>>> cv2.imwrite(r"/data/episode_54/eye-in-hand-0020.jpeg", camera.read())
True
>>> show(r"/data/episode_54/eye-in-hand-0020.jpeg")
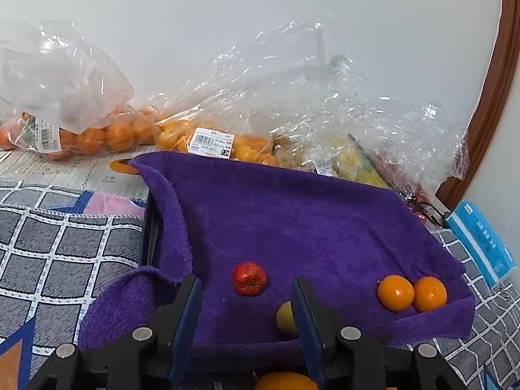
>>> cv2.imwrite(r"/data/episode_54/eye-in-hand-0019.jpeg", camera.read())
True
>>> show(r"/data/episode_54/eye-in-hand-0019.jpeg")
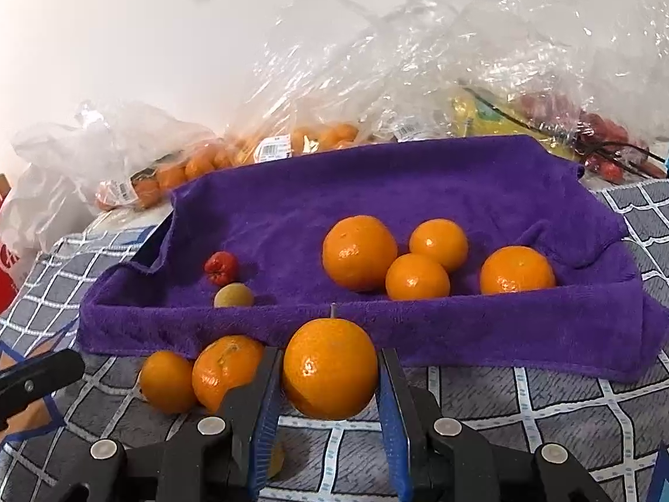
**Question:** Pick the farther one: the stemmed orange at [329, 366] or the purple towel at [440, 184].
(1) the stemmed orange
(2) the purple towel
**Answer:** (2) the purple towel

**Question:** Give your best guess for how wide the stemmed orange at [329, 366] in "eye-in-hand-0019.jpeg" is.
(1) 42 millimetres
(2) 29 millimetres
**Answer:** (2) 29 millimetres

